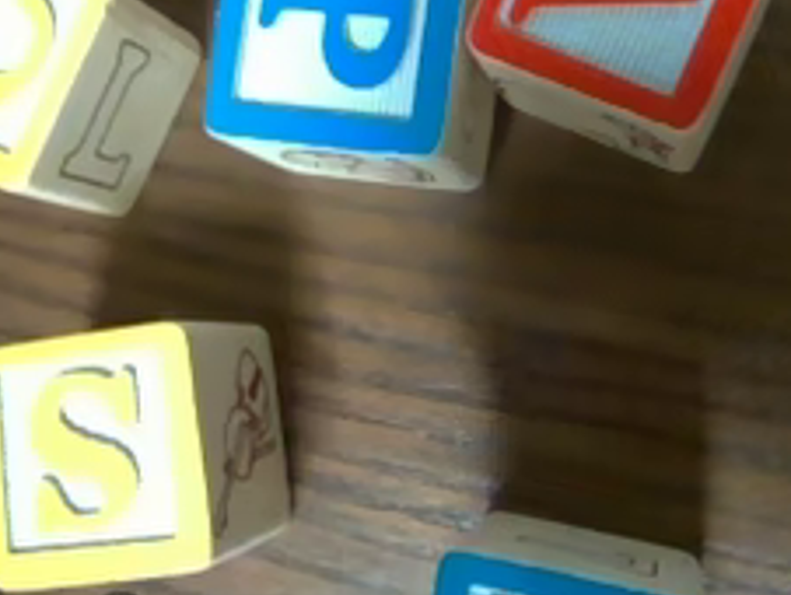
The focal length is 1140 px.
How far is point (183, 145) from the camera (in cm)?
17.1
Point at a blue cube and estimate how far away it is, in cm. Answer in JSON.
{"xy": [355, 96], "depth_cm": 13.5}
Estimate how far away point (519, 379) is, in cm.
15.9
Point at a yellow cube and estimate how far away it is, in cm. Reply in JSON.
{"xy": [127, 446], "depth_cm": 13.7}
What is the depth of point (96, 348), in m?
0.14
